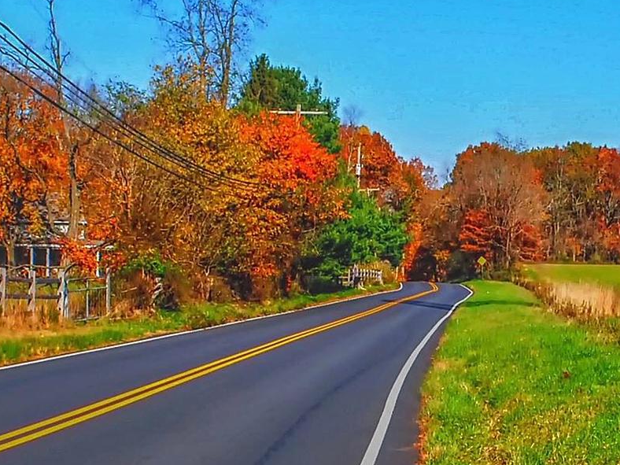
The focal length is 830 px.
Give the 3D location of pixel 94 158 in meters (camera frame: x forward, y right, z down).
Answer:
(34.07, -8.81, -3.03)

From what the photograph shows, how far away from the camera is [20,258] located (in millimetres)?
48582

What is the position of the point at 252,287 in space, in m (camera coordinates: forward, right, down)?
(41.18, -2.83, 2.74)

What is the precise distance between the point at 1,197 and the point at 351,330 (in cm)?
2241

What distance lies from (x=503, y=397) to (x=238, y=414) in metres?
3.90

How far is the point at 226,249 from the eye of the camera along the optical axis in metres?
35.1

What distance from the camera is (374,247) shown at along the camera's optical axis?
55.0 metres

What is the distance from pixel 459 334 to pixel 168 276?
512 inches

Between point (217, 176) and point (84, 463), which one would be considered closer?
point (84, 463)

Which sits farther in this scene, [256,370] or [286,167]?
[286,167]

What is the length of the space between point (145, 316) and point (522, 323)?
12.1 meters

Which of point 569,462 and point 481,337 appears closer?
point 569,462

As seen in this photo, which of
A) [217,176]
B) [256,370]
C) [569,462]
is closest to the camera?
[569,462]

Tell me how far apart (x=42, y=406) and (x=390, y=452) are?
4.81 m

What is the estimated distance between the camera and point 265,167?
122 feet

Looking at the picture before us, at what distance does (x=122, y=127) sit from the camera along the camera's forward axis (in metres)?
29.9

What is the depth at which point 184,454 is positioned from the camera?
852 centimetres

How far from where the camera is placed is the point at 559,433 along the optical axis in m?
9.05

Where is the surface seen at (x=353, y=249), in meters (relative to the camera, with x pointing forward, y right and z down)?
(48.50, 2.56, 0.97)

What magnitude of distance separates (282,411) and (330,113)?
4177cm

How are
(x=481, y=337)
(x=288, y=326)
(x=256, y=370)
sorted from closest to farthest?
1. (x=256, y=370)
2. (x=481, y=337)
3. (x=288, y=326)

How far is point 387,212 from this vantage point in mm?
69413

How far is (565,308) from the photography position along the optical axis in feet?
95.5
